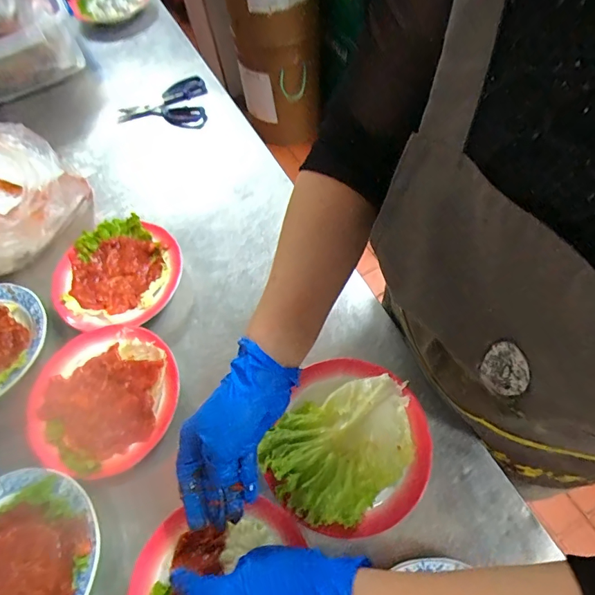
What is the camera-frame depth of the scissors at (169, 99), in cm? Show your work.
Edges: (118, 110), (205, 110)
Physical size across the line of sight ≈ 15.4 cm
Apparent size = 205 - 118 = 87 px
Focal length ≈ 430 px
Depth = focal length · physical size / apparent size = 430 · 15.4 / 87 = 76.1 cm
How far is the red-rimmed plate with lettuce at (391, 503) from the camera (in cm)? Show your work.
Edges: (356, 358), (356, 539)
Physical size across the line of sight ≈ 18.5 cm
Apparent size = 539 - 358 = 181 px
Depth = focal length · physical size / apparent size = 430 · 18.5 / 181 = 44.0 cm
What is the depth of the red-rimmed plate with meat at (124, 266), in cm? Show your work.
Edges: (54, 272), (182, 272)
Physical size across the line of sight ≈ 16.9 cm
Apparent size = 182 - 54 = 128 px
Depth = focal length · physical size / apparent size = 430 · 16.9 / 128 = 56.8 cm
